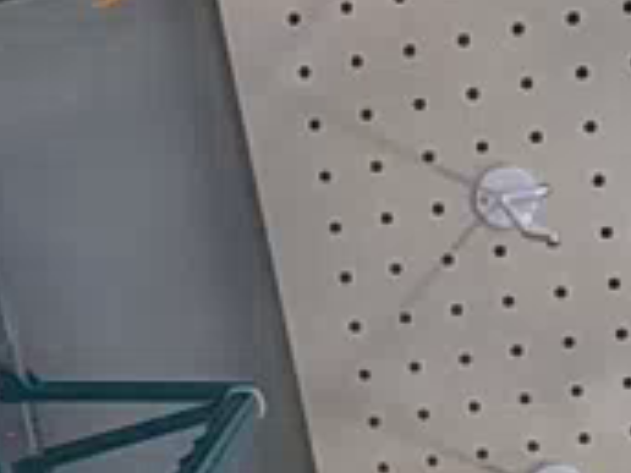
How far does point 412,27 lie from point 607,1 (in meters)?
0.101

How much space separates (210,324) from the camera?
0.497 meters

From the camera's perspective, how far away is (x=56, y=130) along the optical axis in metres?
0.484

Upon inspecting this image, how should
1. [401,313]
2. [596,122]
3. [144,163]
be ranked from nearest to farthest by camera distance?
[596,122] → [401,313] → [144,163]

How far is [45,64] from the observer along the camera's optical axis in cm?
47.8

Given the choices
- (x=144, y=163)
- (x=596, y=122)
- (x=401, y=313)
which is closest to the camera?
(x=596, y=122)

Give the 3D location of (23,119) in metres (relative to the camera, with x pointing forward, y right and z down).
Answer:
(0.485, -0.177, -0.072)

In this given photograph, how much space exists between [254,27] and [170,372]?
0.727 ft

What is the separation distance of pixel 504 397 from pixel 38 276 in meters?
0.293

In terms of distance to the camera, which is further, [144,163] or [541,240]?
[144,163]

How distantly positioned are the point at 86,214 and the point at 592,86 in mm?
304

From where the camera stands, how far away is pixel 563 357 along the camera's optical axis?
17.46 inches

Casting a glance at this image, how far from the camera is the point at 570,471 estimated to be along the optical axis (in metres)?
0.455

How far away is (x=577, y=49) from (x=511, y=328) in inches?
6.13

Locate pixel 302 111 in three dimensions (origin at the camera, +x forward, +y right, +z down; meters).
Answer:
(0.435, -0.007, -0.069)

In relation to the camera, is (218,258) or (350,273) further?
(218,258)

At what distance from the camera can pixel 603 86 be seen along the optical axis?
41.4 cm

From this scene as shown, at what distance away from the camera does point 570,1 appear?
0.408m

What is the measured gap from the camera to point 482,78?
42.0cm

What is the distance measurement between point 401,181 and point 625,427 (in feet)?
0.617

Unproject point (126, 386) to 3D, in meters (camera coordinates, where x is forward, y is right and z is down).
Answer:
(0.370, -0.086, 0.069)

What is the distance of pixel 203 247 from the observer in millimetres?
488

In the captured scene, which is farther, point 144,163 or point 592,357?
point 144,163
